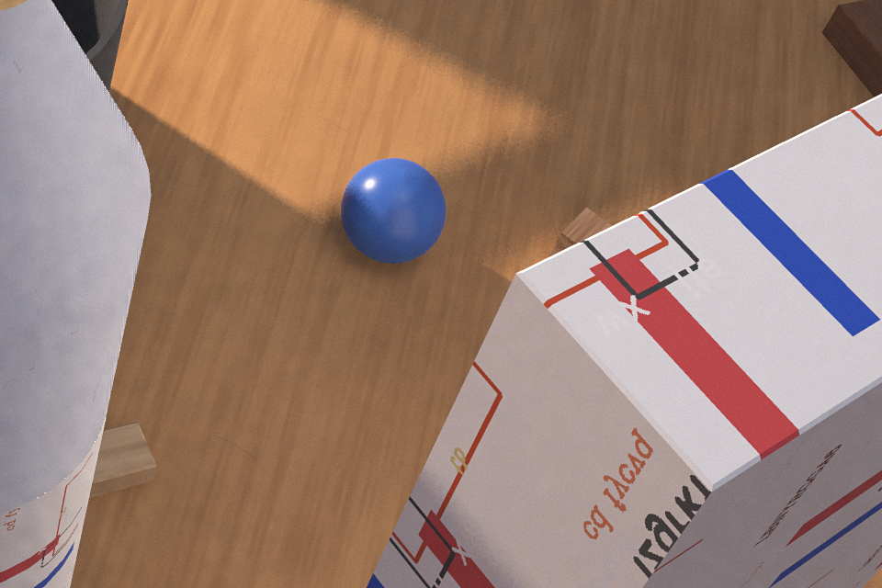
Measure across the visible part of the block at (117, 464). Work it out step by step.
Actual size ≈ 2.2 cm
Edges: (109, 429), (124, 488)
Size in pixels = √((124 − 109)² + (488 − 429)²) = 61 px
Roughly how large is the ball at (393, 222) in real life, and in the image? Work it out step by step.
Actual size ≈ 4.2 cm
Edges: (393, 158), (393, 263)
Size in pixels = 263 − 158 = 105 px
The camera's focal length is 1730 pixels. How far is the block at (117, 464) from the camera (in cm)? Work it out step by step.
Depth = focal length × actual size ÷ size in pixels = 1730 × 2.2 ÷ 61 = 62.4 cm
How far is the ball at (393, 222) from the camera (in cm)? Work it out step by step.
Depth = focal length × actual size ÷ size in pixels = 1730 × 4.2 ÷ 105 = 69.2 cm
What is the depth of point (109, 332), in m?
0.398
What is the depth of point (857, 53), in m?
0.870
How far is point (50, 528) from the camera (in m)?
0.447
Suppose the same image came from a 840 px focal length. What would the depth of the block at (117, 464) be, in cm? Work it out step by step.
Depth = focal length × actual size ÷ size in pixels = 840 × 2.2 ÷ 61 = 30.3 cm
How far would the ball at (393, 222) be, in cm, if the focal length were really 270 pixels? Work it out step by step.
Depth = focal length × actual size ÷ size in pixels = 270 × 4.2 ÷ 105 = 10.8 cm
